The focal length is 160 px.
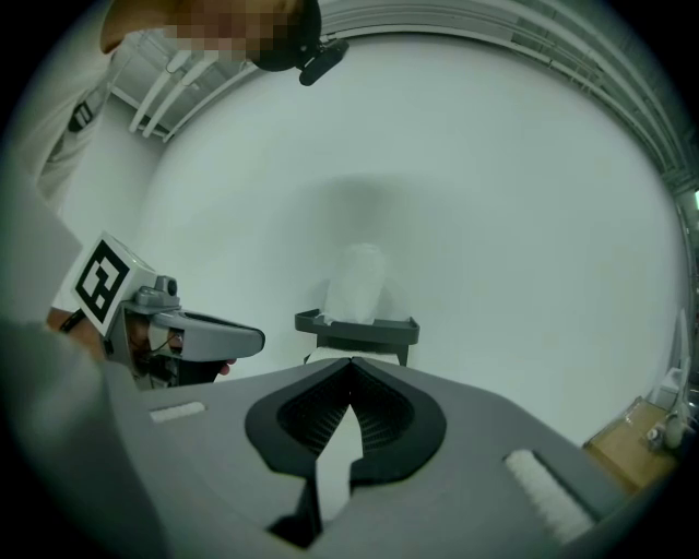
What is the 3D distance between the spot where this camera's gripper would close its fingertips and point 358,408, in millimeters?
41

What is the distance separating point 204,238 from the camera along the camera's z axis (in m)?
0.415

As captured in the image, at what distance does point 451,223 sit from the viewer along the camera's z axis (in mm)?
266

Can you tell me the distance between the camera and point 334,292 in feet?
0.703

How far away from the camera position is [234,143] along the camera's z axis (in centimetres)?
45.5

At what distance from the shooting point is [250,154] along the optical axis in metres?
0.411

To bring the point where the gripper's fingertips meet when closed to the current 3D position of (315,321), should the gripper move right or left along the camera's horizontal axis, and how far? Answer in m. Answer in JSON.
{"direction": "left", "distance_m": 0.040}

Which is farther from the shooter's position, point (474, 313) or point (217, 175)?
point (217, 175)

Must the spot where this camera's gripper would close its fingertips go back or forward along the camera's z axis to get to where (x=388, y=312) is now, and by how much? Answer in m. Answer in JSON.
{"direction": "forward", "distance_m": 0.171}

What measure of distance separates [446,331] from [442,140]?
1.340ft

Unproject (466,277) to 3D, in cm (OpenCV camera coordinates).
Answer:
(20.2, 0.2, 25.2)

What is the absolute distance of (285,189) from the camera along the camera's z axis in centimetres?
35.3

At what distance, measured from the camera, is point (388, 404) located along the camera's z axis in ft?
0.230

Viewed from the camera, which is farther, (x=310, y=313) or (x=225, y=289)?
(x=225, y=289)

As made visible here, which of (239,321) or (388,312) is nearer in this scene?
(388,312)

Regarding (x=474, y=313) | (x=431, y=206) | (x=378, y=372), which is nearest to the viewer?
(x=378, y=372)

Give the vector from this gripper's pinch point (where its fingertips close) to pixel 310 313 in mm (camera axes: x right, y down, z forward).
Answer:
(-60, 10, 165)

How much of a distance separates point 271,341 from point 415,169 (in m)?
0.470

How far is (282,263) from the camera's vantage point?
1.089ft

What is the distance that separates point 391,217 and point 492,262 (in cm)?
20.3

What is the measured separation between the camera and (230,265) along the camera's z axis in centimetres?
36.8

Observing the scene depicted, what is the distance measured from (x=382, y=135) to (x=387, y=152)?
5.8 cm

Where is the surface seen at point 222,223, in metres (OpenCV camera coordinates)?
(-0.373, -0.157, 0.397)

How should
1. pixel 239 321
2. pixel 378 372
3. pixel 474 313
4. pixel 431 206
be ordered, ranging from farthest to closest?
pixel 239 321
pixel 431 206
pixel 474 313
pixel 378 372

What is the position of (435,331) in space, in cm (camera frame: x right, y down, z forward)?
(14.5, 9.3, 25.6)

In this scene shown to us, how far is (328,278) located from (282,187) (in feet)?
0.850

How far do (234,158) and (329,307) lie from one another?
63.2cm
